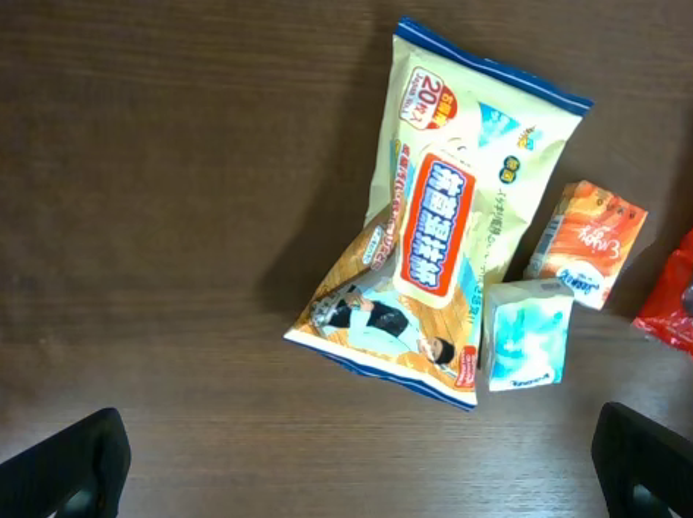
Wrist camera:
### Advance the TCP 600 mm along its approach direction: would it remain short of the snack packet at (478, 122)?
Nope

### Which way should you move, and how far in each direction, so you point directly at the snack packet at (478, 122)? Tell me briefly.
Translate 73 mm to the right and 20 mm up.

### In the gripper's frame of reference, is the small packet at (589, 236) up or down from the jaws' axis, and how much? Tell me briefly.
Shift 51 mm down.

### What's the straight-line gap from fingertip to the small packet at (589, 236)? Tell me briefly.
Something like 275 mm.

